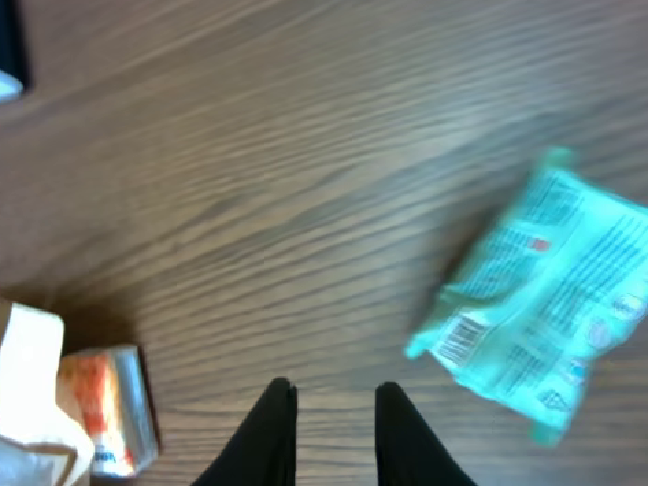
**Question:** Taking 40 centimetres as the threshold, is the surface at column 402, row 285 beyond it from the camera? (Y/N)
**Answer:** N

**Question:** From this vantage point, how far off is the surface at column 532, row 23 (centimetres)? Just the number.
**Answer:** 20.3

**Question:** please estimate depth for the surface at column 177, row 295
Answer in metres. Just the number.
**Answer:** 0.284

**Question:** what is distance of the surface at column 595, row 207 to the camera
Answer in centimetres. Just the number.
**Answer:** 16.2

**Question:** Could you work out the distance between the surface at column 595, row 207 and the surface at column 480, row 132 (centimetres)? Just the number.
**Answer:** 7.2

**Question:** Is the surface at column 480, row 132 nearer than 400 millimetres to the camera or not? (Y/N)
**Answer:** Y

